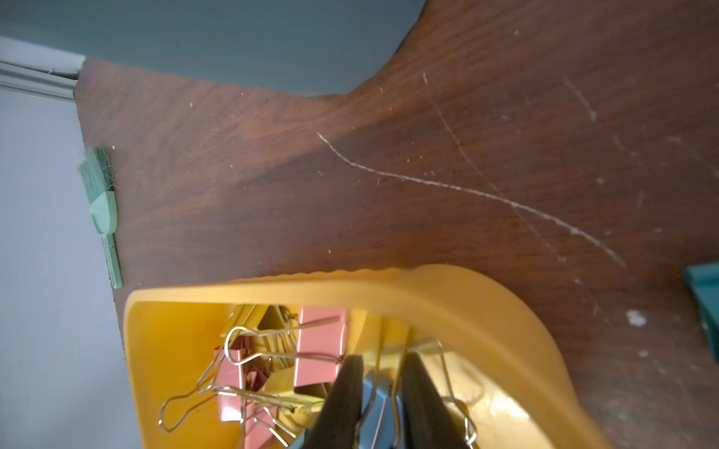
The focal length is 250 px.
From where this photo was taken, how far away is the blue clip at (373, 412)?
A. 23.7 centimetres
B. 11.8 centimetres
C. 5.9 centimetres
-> B
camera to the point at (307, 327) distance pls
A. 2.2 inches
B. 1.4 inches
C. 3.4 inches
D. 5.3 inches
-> D
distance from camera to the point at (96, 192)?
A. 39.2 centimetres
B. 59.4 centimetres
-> A
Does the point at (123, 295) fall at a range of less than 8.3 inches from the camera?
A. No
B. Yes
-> A
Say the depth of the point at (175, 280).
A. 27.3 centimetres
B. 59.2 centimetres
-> A
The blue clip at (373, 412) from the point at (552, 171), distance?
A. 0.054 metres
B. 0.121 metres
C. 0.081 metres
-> B
